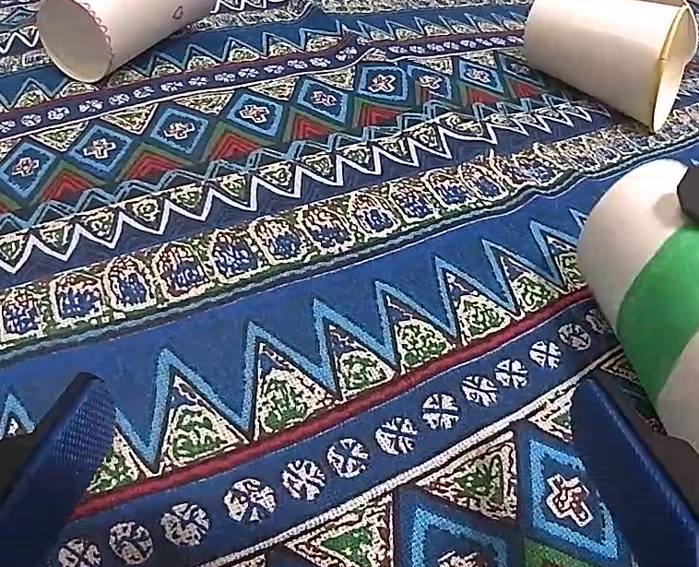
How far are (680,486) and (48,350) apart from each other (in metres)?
0.16

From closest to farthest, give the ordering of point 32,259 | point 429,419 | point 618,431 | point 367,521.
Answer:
point 618,431, point 367,521, point 429,419, point 32,259

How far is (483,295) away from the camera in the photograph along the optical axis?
0.19 m

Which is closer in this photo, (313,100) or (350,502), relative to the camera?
(350,502)

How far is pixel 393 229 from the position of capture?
8.17 inches

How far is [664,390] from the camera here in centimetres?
13.1

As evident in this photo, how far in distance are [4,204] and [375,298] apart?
5.83 inches

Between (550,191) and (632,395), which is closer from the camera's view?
(632,395)

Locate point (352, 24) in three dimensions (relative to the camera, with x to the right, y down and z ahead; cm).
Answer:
(0.3, -16.9, 34.6)

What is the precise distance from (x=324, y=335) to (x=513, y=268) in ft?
0.25

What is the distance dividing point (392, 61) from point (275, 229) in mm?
164

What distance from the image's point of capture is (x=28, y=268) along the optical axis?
0.565 ft

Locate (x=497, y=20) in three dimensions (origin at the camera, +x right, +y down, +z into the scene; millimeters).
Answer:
(114, -197, 389)

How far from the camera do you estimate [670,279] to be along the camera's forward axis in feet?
0.44

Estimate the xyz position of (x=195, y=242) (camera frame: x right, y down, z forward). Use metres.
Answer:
(-0.053, -0.013, 0.191)

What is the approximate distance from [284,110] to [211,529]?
195mm

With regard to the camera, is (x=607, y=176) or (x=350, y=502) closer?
(x=350, y=502)

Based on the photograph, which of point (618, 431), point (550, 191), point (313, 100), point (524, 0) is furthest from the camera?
point (524, 0)

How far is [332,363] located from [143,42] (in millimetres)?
210

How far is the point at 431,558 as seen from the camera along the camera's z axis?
0.13m

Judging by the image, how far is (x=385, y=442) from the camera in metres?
0.15

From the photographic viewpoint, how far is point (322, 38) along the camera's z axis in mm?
322

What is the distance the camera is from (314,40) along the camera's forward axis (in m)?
0.32
